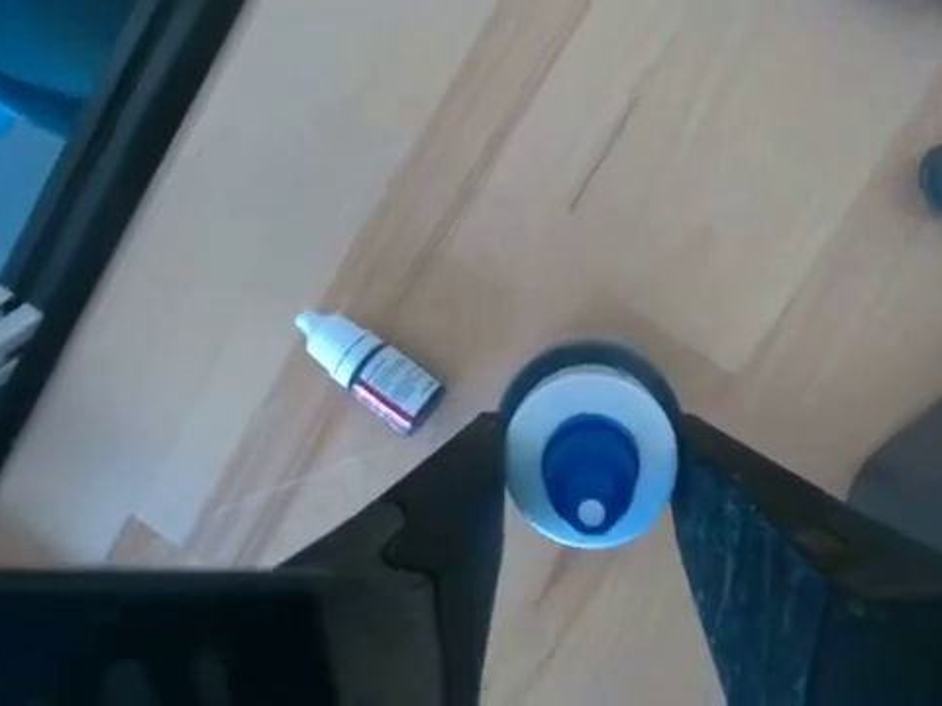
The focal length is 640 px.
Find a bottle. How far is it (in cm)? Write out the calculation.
Location: (387, 381)
Opposite edges: (346, 388), (382, 341)
Apparent size = √((382 - 346)² + (388 - 341)²) = 59 px
Real size ≈ 1.7 cm
Distance from the camera = focal length · real size / apparent size = 640 · 1.7 / 59 = 18.4 cm
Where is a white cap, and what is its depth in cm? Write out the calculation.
Location: (342, 342)
Opposite edges: (315, 359), (347, 320)
Apparent size = √((347 - 315)² + (359 - 320)²) = 50 px
Real size ≈ 1.5 cm
Distance from the camera = focal length · real size / apparent size = 640 · 1.5 / 50 = 19.2 cm
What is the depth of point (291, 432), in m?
0.203
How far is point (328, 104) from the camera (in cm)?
19.6
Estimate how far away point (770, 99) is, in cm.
18.0
